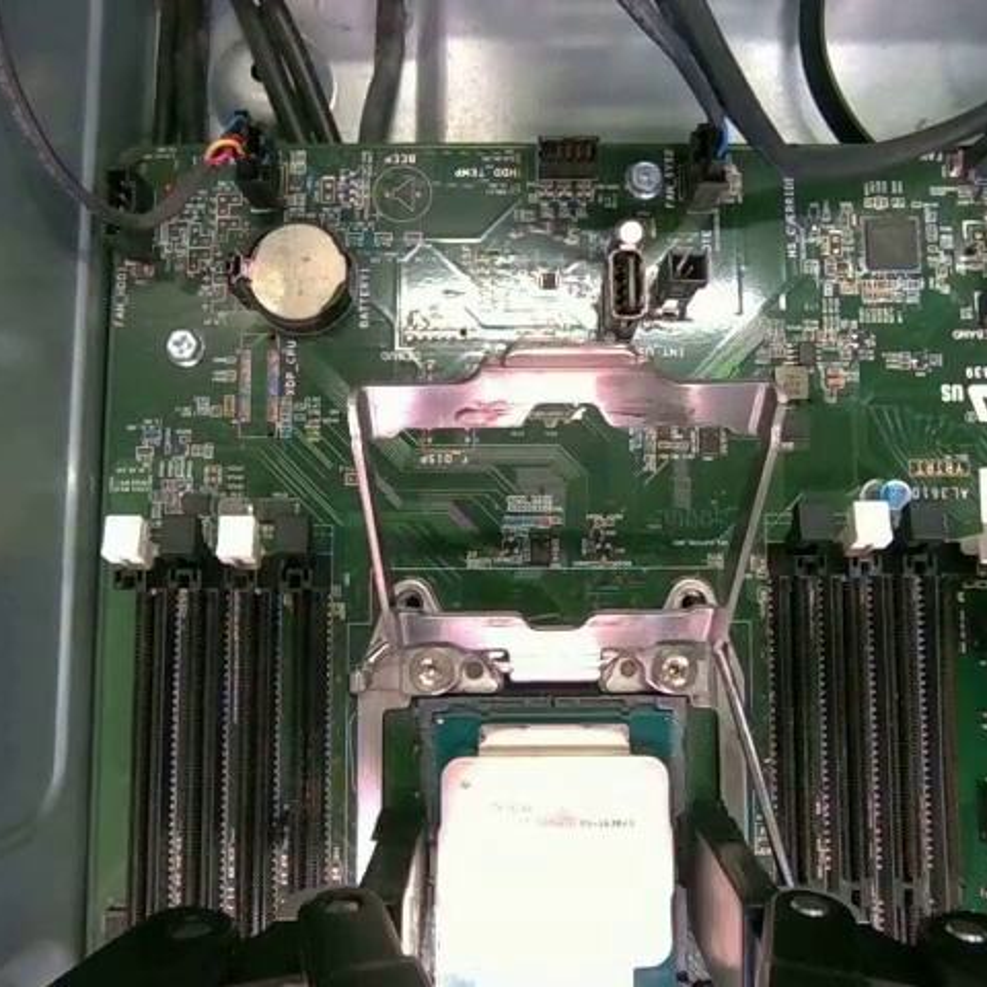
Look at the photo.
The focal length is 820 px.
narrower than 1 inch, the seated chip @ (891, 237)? Yes.
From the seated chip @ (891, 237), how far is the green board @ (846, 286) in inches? Around 0.6 inches.
